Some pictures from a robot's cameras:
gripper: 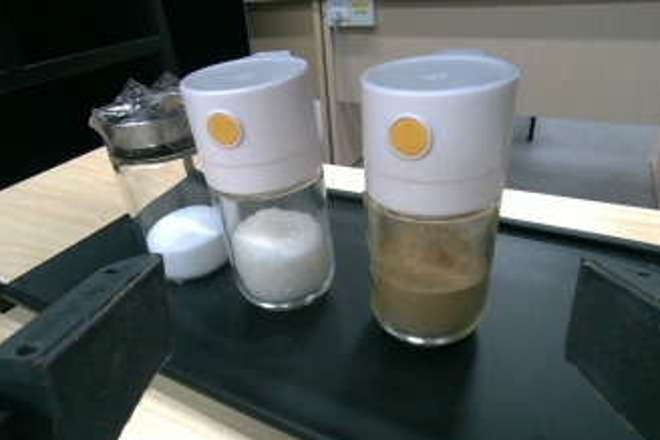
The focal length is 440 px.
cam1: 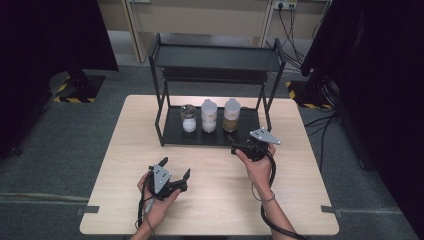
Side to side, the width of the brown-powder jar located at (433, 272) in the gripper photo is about 2 inches.
